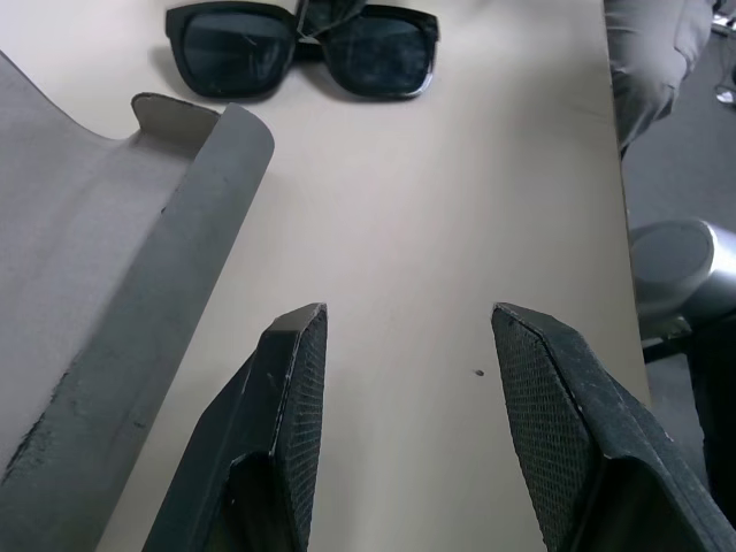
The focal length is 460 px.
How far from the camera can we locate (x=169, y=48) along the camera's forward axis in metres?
0.252

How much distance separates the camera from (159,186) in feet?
0.612

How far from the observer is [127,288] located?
12.7 cm

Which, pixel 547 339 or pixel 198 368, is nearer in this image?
pixel 547 339

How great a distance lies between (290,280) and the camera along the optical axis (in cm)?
16.9

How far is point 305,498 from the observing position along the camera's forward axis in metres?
0.073

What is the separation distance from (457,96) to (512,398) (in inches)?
7.78

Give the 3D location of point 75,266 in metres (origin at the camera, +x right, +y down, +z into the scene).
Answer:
(-0.109, -0.005, 0.164)

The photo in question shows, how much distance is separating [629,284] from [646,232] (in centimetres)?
24.8

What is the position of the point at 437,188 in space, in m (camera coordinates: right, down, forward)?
(0.030, -0.041, 0.204)

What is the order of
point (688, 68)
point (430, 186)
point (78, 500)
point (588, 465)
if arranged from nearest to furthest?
point (588, 465)
point (78, 500)
point (430, 186)
point (688, 68)

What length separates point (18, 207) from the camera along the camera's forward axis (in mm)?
181

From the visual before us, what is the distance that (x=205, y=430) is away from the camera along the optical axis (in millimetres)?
65

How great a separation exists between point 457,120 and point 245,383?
20.1cm

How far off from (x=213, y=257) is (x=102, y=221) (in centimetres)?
5.7

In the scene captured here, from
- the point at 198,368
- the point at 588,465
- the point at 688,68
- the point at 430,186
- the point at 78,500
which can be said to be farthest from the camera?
the point at 688,68

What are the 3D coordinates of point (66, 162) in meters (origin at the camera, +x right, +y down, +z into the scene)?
(-0.134, -0.051, 0.196)

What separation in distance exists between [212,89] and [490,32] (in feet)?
0.582

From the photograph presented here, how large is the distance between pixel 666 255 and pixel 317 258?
12.58 inches

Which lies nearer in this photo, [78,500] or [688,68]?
[78,500]

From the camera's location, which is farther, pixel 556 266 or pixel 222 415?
pixel 556 266

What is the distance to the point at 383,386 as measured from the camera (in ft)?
0.483

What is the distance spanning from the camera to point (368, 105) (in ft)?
0.770
